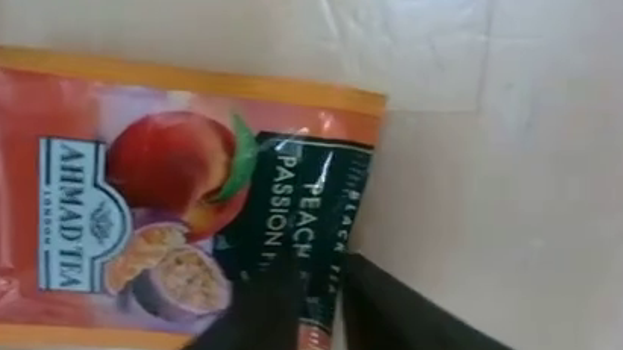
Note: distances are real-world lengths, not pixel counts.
<question>Calculate the distance from the spot at pixel (564, 225) to the spot at pixel (438, 311).</question>
<answer>1.8 inches</answer>
<question>Distance from camera: which is greater, the spot at pixel (417, 343) or the spot at pixel (358, 334)?</question>
<answer>My answer is the spot at pixel (358, 334).</answer>
<question>For this image, is the camera closer to the spot at pixel (564, 225) or not, when compared with the spot at pixel (438, 311)?</question>
<answer>no</answer>
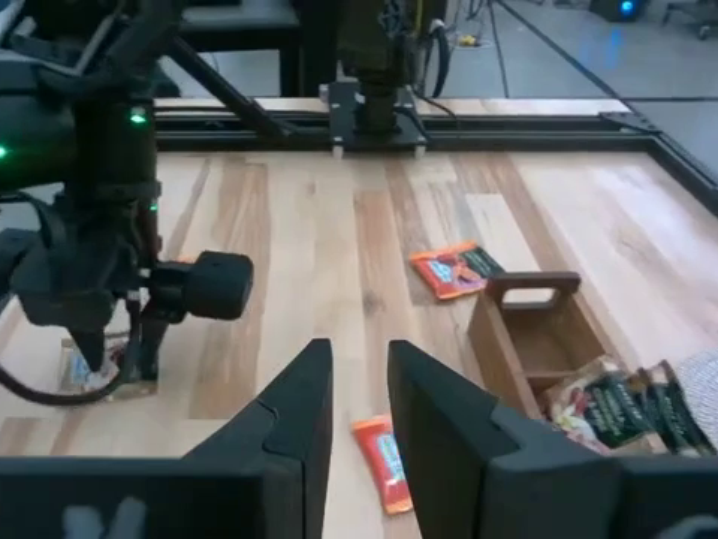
<question>Calculate the distance from the spot at pixel (14, 247) to the spot at pixel (106, 201).</question>
<answer>3.3 inches</answer>
<question>Distance from camera: which is greater, the spot at pixel (651, 38) or the spot at pixel (341, 490)?</question>
<answer>My answer is the spot at pixel (651, 38).</answer>
<question>For this image, is the camera closer to the spot at pixel (26, 379) or not, when compared with the spot at pixel (14, 247)?</question>
<answer>no</answer>
